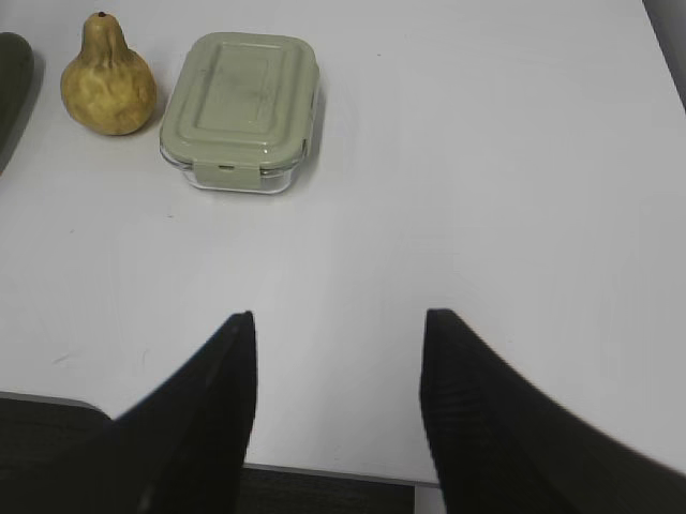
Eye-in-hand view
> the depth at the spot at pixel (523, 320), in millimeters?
around 368 millimeters
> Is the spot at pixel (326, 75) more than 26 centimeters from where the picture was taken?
yes
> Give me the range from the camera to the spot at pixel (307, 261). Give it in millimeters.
around 387 millimeters
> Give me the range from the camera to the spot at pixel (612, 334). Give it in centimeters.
around 36.4 centimeters
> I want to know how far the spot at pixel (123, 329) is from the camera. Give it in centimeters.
around 35.2 centimeters
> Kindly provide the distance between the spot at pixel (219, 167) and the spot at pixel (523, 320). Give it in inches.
around 9.4 inches
